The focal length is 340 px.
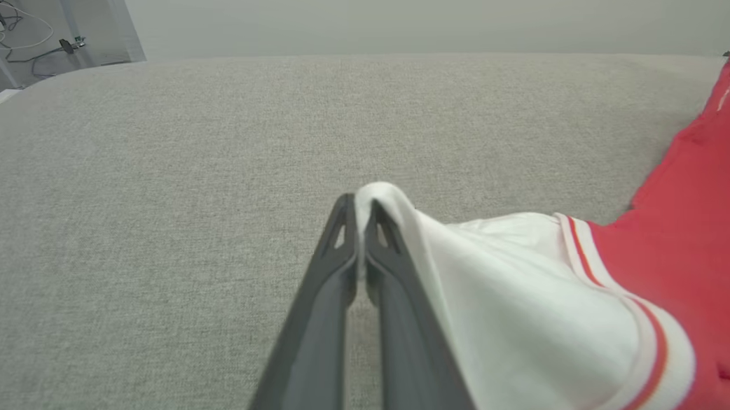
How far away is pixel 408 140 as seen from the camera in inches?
10.09

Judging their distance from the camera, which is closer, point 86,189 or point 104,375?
point 104,375

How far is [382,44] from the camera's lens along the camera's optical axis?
0.598 meters

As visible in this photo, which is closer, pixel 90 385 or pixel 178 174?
pixel 90 385

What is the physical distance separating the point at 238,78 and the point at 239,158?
133 millimetres

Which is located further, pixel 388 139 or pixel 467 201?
pixel 388 139

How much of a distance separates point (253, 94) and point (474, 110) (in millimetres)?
195

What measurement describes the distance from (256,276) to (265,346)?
3.6 centimetres

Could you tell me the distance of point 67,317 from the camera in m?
0.159

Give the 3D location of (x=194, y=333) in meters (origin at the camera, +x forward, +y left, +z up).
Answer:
(0.159, 0.080, -0.060)

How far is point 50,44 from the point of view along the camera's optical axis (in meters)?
1.226

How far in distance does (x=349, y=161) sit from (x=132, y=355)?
16.3cm

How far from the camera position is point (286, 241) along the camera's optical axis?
192 mm

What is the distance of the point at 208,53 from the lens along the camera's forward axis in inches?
23.30

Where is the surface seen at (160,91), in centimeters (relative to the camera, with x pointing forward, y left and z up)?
(30.2, 19.2, 10.7)

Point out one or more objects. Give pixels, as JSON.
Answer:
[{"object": "white sleeve", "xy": [530, 304]}]

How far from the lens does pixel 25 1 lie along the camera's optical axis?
5.093ft

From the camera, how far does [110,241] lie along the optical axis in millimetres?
188
